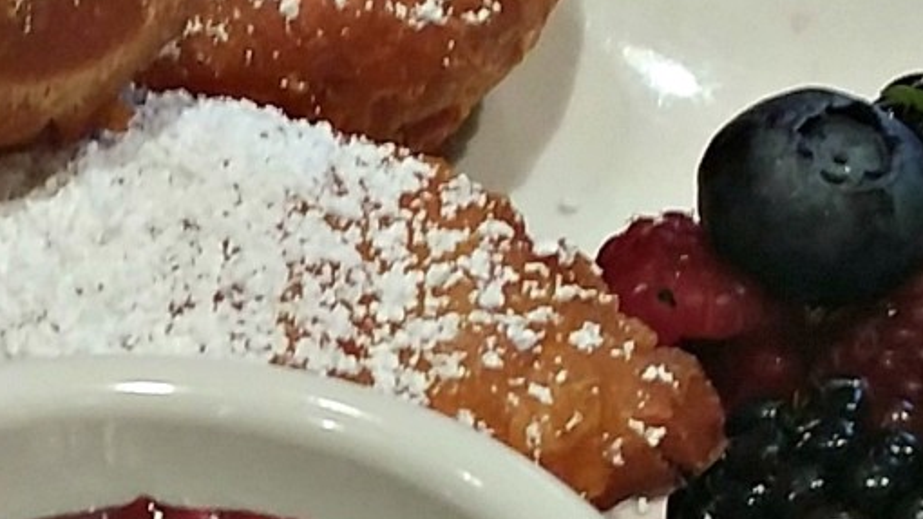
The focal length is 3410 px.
Estimate, in the real 3D scene, the distance from the fried dough pastry at pixel (x=299, y=283) to the raspberry at pixel (x=685, y=283). Reply in plain English.
Close to 35 mm.
